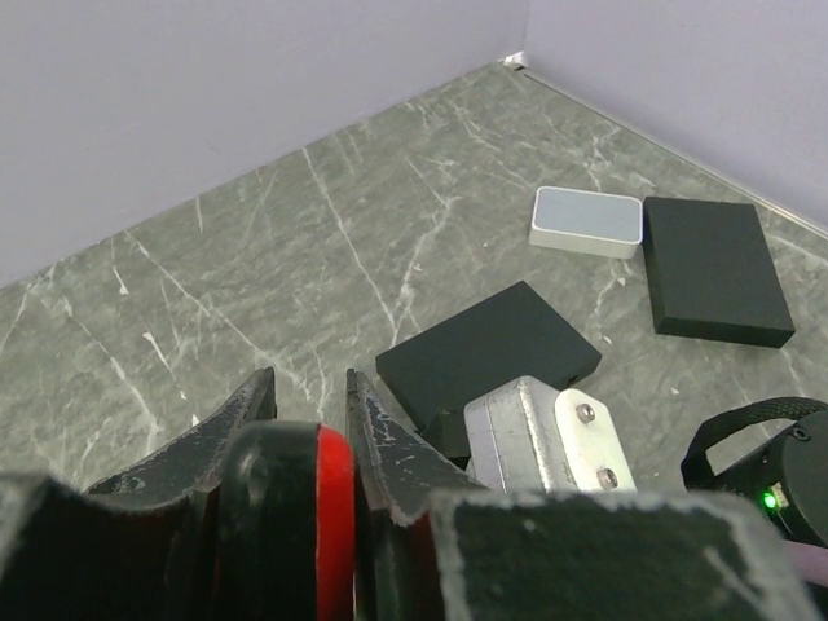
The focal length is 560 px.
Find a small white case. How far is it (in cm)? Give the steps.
Pixel: (586, 223)
Edges: (534, 213), (642, 230)
Apparent size = √((642 − 534)² + (230 − 213)²) = 109 px
True size ≈ 10.4 cm
Depth = focal length × true size / apparent size = 560 × 10.4 / 109 = 53.4 cm
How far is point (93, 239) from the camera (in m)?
0.636
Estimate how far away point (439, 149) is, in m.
0.684
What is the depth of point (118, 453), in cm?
46.9
